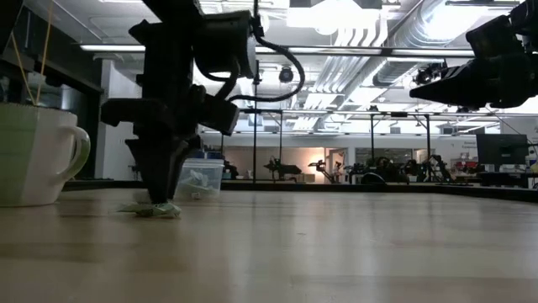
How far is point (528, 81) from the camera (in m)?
0.310
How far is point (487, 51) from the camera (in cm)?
38.4
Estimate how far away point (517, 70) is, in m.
0.309
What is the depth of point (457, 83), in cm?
39.3
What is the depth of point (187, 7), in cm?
29.6
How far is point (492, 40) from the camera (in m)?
0.366
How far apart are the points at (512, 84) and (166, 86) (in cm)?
39.2
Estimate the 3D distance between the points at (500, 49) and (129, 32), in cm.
47.7
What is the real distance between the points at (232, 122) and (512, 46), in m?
0.374
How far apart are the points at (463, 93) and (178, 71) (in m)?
0.390
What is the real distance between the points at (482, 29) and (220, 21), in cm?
34.6
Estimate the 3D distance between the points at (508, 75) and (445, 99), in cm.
8.9
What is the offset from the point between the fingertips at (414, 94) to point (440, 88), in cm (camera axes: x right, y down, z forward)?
2.7, -0.4, -2.2
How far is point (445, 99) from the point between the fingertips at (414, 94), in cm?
4.3
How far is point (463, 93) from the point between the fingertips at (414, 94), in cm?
6.3
